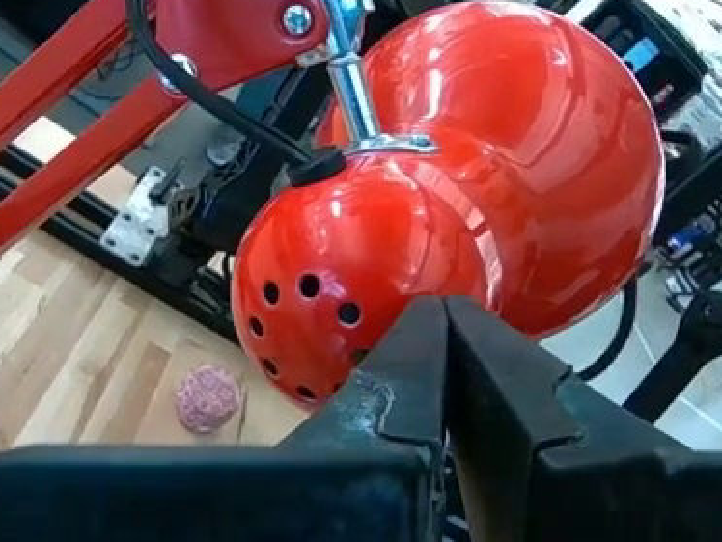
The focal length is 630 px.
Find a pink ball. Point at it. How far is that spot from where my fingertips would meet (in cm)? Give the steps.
Where the fingertips would meet: at (449, 324), depth ≈ 11.0 cm
Pink ball: at (209, 392), depth ≈ 61.1 cm
Ahead = object depth - fingertip depth = 61.1 - 11.0 = 50.1 cm
Right of the fingertips ≈ -18.9 cm
Down from the fingertips ≈ 15.5 cm
Total distance = sqrt(ahead^2 + right^2 + down^2) = sqrt(50.1^2 + (-18.9)^2 + 15.5^2) = 55.7 cm
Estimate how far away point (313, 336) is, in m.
0.13
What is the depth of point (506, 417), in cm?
6.7
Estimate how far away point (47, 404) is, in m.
0.53
